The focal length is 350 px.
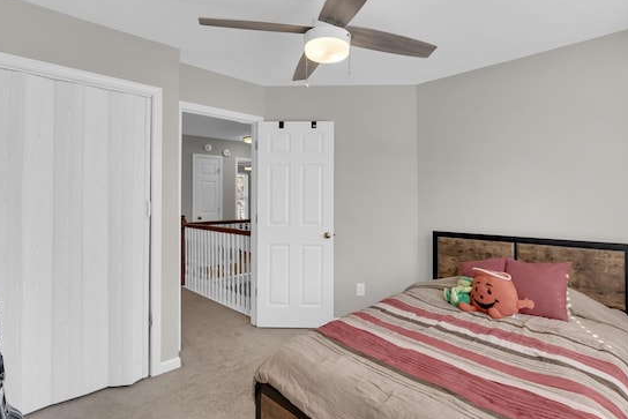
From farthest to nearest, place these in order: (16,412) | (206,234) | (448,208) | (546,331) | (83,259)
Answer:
1. (206,234)
2. (448,208)
3. (83,259)
4. (546,331)
5. (16,412)

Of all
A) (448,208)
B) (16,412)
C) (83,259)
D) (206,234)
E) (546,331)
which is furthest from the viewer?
(206,234)

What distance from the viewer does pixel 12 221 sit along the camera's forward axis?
2091 millimetres

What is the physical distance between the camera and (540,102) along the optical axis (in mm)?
2753

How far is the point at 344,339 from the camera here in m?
1.87

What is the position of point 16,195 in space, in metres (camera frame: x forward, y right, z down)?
(2.09, -1.78, -0.09)

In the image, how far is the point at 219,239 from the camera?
455 cm

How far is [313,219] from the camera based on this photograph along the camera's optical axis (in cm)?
360

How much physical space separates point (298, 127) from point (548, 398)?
2.93 metres

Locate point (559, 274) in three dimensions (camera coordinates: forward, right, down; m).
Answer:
(2.30, 1.62, 0.42)

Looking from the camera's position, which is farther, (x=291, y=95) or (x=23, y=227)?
(x=291, y=95)

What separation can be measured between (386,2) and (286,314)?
2.89 meters

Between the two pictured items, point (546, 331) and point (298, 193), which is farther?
point (298, 193)

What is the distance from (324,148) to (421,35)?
1445 millimetres

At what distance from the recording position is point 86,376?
2402 mm

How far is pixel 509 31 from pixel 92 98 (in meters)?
2.93

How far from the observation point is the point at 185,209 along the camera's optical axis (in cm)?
659

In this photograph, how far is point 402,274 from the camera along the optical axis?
3.57m

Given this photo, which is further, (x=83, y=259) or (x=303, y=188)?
(x=303, y=188)

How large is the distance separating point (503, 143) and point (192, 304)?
3.94 m

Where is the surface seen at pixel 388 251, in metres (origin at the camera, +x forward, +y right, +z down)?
(3.60, 0.77, 0.42)

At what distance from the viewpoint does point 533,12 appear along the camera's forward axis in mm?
2137

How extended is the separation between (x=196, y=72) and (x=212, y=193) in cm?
414
